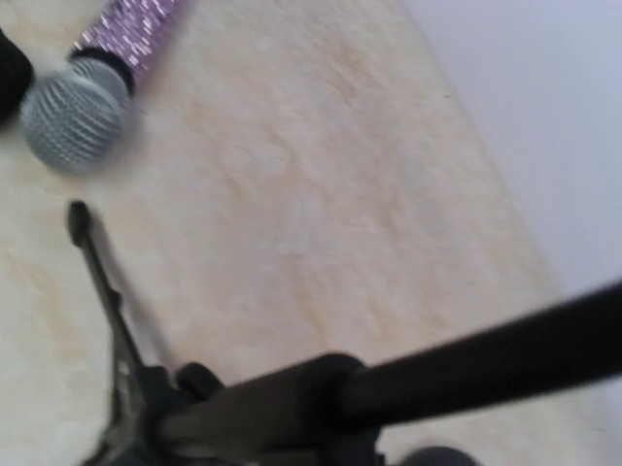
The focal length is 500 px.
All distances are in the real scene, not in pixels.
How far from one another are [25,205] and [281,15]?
28.3 centimetres

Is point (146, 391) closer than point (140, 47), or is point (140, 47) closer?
point (146, 391)

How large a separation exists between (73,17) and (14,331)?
0.655 ft

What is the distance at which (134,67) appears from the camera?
24.6cm

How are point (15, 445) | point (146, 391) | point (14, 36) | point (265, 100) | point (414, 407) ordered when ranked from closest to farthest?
point (414, 407), point (146, 391), point (15, 445), point (14, 36), point (265, 100)

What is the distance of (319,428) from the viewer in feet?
0.248

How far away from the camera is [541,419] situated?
390 millimetres

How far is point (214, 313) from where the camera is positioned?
25.5cm

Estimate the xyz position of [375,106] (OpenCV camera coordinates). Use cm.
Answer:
(6.1, -11.3, 42.9)

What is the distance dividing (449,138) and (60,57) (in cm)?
36.4

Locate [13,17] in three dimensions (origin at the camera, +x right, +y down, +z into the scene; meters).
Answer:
(-0.174, -0.128, 0.254)

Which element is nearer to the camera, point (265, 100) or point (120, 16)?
point (120, 16)

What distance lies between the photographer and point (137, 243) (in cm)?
24.6

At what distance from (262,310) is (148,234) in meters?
0.075

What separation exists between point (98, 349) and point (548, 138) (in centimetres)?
46.1

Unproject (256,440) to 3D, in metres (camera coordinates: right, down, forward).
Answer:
(-0.009, 0.037, 0.085)

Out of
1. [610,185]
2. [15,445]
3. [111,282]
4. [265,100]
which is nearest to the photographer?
[15,445]

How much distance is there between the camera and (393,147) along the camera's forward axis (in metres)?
0.418

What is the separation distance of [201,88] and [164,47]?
39 millimetres

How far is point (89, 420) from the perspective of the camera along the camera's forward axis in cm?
19.6

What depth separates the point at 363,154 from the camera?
389 mm

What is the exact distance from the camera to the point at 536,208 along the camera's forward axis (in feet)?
1.642

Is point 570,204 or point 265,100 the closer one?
point 265,100
